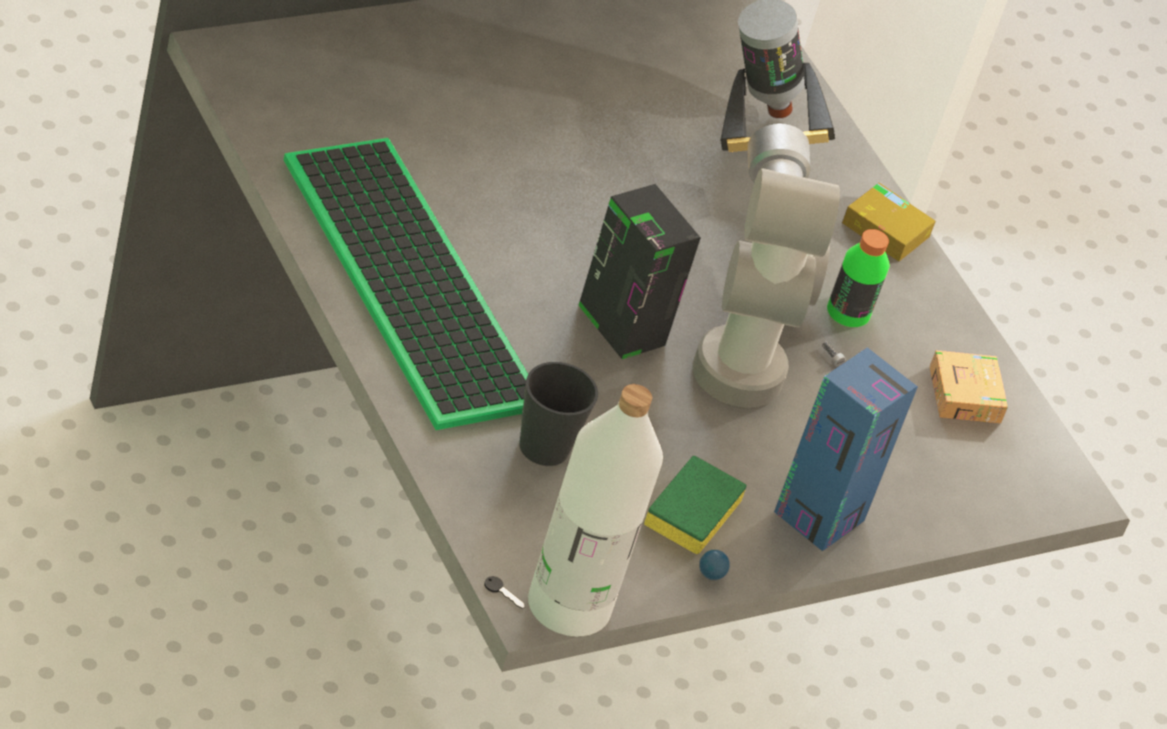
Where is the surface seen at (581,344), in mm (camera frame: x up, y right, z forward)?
(22, -3, 4123)

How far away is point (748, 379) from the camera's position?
13.421 feet

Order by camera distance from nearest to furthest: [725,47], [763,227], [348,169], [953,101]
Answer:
[763,227]
[348,169]
[725,47]
[953,101]

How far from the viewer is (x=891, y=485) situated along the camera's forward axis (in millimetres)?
4072

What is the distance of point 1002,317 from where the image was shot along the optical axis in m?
5.284

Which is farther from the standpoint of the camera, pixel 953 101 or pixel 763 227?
pixel 953 101

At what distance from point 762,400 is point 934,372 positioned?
0.727 ft

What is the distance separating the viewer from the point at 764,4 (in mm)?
4367

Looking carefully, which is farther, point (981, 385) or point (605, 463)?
point (981, 385)

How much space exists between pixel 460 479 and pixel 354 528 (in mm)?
812

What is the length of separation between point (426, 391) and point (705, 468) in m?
0.310

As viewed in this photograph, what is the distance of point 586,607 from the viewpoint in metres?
3.785

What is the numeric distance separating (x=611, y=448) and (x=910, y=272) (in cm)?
79.1

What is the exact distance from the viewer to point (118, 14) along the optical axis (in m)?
5.334

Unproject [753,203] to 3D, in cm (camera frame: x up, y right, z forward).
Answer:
(17.2, 18.1, 397.8)

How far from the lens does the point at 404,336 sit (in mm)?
4047

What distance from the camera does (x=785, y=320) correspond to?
4.028 m
